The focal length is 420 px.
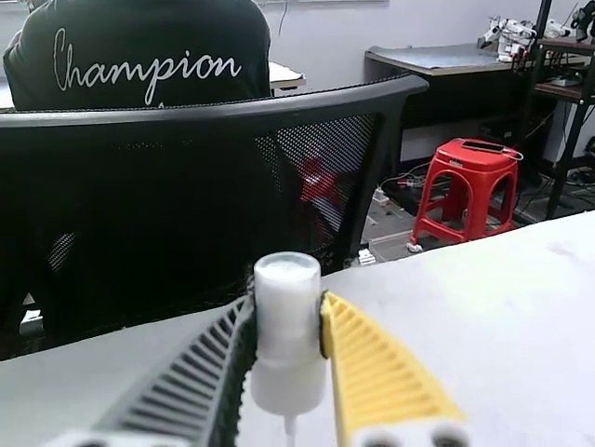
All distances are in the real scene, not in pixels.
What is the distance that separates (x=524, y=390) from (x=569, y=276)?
18.6cm

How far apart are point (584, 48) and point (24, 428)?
203.7 centimetres

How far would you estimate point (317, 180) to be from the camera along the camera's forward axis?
55.2 centimetres

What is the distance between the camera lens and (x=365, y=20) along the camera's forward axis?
2.075 meters

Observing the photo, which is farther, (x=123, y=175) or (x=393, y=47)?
(x=393, y=47)

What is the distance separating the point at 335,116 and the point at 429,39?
6.808ft

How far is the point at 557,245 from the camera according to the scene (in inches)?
20.22

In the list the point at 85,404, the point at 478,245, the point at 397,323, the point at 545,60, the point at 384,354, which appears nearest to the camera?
the point at 384,354

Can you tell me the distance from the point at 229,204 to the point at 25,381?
27.2 centimetres

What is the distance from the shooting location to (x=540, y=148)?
6.790 ft

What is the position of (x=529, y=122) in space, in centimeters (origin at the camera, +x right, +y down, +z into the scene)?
(109.5, -48.4, 200.0)

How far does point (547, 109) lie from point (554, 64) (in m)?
0.237

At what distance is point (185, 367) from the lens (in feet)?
0.295

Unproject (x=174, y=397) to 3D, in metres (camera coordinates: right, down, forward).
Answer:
(-0.025, 0.034, 0.083)

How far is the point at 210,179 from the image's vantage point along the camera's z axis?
487 mm

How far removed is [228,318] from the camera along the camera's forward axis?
0.110 meters

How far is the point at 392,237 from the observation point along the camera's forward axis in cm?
184.9

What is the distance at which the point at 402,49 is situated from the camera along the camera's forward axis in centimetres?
221.1

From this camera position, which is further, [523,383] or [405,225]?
[405,225]

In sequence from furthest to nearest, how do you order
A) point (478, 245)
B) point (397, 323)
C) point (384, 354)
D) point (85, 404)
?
1. point (478, 245)
2. point (397, 323)
3. point (85, 404)
4. point (384, 354)

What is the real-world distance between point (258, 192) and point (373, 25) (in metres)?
1.886

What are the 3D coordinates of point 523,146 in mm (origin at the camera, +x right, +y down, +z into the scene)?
(1091, -377, 2042)

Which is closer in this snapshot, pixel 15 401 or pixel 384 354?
pixel 384 354
